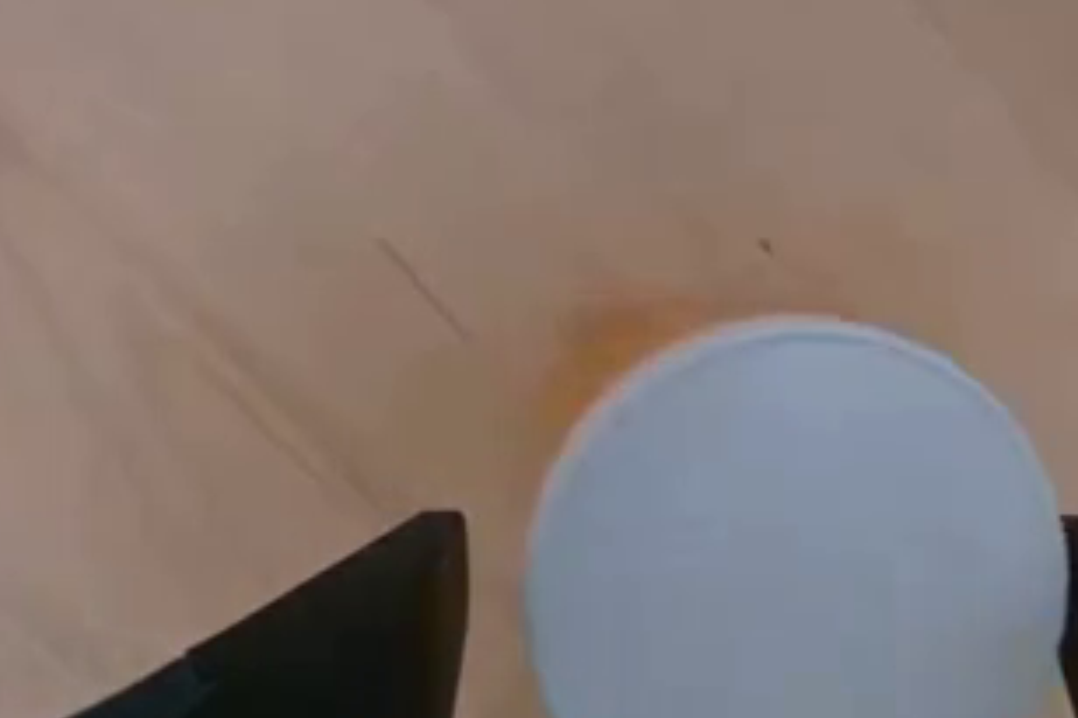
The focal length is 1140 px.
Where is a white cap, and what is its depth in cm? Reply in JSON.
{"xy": [799, 572], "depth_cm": 9.1}
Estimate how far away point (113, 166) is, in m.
0.141
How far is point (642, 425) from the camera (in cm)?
8.9
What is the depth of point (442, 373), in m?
0.150
